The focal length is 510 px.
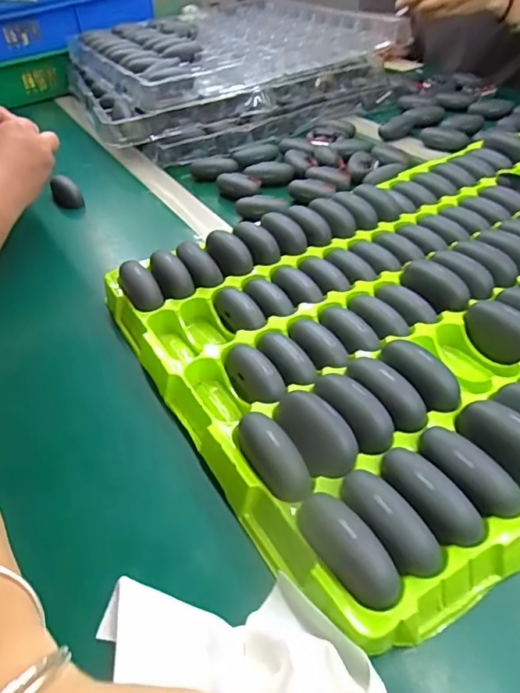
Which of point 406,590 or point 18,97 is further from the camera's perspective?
point 18,97

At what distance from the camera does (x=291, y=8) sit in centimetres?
93.5

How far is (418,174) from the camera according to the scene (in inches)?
24.15

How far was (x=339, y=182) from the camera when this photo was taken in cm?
64.5

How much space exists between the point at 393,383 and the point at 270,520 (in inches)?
4.66

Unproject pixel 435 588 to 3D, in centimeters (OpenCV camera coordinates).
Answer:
(8.9, 12.3, 25.8)

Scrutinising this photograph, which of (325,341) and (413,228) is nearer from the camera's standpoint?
(325,341)

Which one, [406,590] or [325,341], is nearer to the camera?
[406,590]

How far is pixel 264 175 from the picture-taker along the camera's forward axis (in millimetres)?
680

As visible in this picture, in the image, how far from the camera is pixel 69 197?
673mm

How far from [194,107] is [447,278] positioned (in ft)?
1.58

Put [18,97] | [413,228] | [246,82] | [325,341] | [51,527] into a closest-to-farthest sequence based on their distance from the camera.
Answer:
[51,527], [325,341], [413,228], [246,82], [18,97]

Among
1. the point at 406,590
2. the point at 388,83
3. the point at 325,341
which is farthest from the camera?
the point at 388,83

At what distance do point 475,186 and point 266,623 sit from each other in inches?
20.15

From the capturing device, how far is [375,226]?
53.8 centimetres

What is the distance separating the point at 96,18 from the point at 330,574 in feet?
3.63

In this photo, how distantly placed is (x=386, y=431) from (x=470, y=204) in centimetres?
34.6

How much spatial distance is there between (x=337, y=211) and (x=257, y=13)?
64.1cm

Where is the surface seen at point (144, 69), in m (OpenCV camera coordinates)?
(-0.161, -0.383, 0.719)

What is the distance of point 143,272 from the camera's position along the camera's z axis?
1.533ft

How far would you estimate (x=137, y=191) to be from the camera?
2.536ft

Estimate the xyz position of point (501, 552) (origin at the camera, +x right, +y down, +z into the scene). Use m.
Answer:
(0.130, 0.111, 0.273)

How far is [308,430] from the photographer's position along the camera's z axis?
1.109 feet
